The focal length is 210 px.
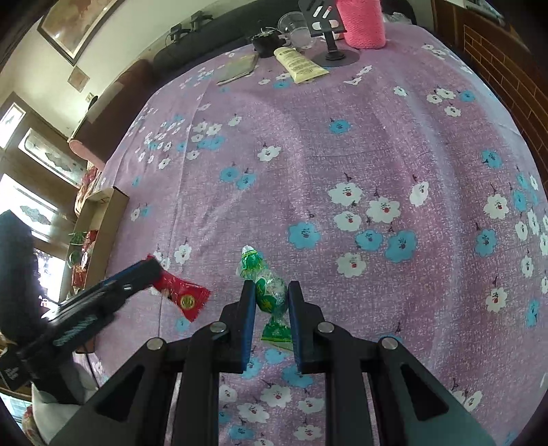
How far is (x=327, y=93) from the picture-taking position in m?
0.213

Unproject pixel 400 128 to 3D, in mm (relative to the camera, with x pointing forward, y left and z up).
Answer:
(155, -123, 98)

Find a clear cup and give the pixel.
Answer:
(296,29)

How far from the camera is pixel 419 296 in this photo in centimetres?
11.1

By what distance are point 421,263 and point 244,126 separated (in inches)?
9.71

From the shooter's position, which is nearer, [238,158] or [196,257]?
[196,257]

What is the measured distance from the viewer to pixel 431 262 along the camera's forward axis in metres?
0.113

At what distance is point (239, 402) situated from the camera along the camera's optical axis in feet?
0.423

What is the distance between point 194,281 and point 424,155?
0.782 feet

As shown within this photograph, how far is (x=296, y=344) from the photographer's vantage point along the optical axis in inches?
2.94

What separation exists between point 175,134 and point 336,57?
0.306 metres

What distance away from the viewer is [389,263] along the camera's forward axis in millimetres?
131

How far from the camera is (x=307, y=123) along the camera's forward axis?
0.678 feet

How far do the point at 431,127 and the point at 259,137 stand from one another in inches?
7.49

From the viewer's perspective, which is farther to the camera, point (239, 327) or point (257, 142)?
point (257, 142)

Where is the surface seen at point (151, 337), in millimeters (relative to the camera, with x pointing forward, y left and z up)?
(186, 134, -117)

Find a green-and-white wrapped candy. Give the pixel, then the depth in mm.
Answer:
(272, 292), 112 mm

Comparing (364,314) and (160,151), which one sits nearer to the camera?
(364,314)

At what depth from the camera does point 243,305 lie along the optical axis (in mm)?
92
